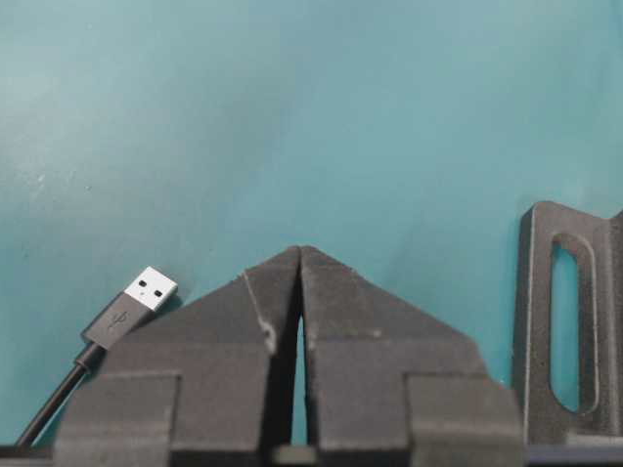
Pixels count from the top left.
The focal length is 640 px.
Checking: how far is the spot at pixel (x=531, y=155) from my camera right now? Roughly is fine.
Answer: 24 centimetres
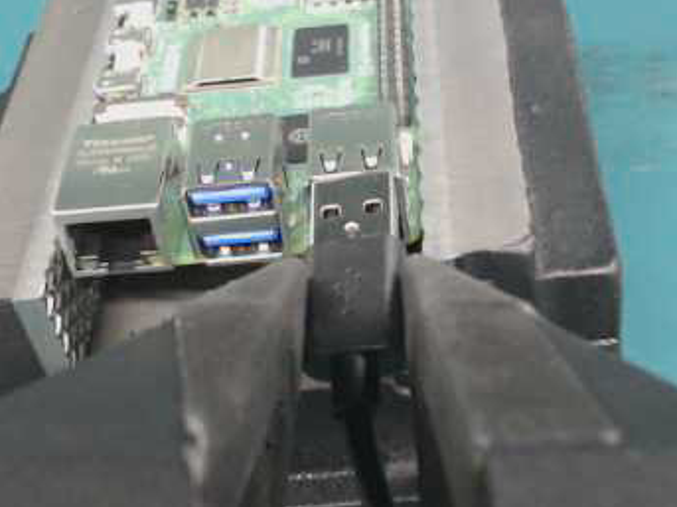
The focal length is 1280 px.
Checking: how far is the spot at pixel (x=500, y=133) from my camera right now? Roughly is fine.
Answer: 20 centimetres
